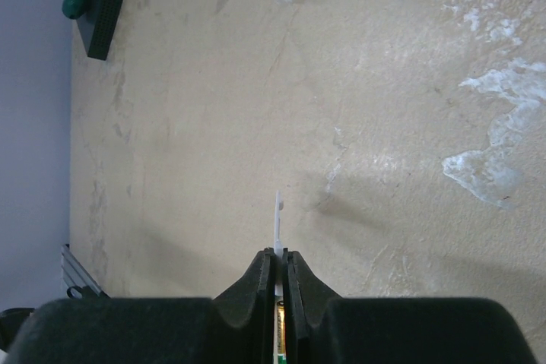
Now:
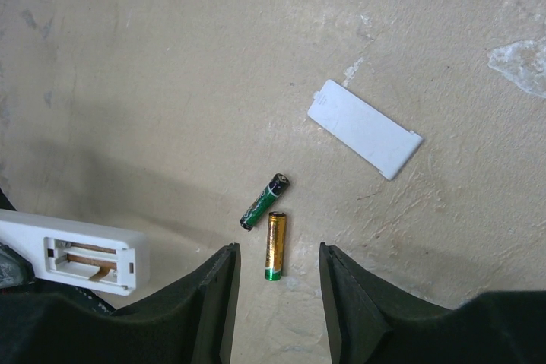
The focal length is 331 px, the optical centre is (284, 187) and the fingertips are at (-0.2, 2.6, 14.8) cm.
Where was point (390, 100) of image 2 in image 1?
[365, 203]
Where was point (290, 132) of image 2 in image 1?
[290, 228]
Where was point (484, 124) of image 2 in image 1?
[447, 229]
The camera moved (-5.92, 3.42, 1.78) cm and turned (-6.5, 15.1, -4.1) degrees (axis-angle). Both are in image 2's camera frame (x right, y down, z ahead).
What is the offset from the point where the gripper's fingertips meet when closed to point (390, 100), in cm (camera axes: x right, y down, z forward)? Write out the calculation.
In image 1: (365, 203)
Lens distortion: small
Without the rotation = (365, 203) rotated by (6.5, -15.1, 4.1) degrees = (276, 168)
Parallax in x = 276 - 390 = -114 px
Pixels from centre = 276 - 284 = -8 px
Depth = (focal length × move right - pixels from centre × move ahead) / parallax = (331 × (-5.92) - (-8) × 1.78) / (-114) = (-1959.52 - (-14.24)) / (-114) = -1945.28 / (-114) = 17.1 cm
Right of the camera = (x - centre x) × depth / focal length = (390 - 284) × 17.1 / 331 = 5.5 cm
Down from the camera = (y - centre y) × depth / focal length = (100 - 187) × 17.1 / 331 = -4.5 cm
From the fingertips = (right, down, depth) - fingertips = (5.5, -4.5, 17.1) - (-0.2, 2.6, 14.8) = (5.7, -7.1, 2.3) cm
Would closing now pinch that exact spot? no
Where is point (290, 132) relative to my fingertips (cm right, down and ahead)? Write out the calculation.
In image 1: (290, 228)
Lens distortion: small
Without the rotation = (290, 228) rotated by (6.5, -15.1, 4.1) degrees = (200, 188)
Parallax in x = 200 - 290 = -90 px
Pixels from centre = 200 - 284 = -84 px
Depth = (focal length × move right - pixels from centre × move ahead) / parallax = (331 × (-5.92) - (-84) × 1.78) / (-90) = (-1959.52 - (-149.52)) / (-90) = -1810 / (-90) = 20.1 cm
Right of the camera = (x - centre x) × depth / focal length = (290 - 284) × 20.1 / 331 = 0.4 cm
Down from the camera = (y - centre y) × depth / focal length = (132 - 187) × 20.1 / 331 = -3.3 cm
From the fingertips = (right, down, depth) - fingertips = (0.4, -3.3, 20.1) - (-0.2, 2.6, 14.8) = (0.6, -5.9, 5.3) cm
Would closing now pinch that exact spot? no
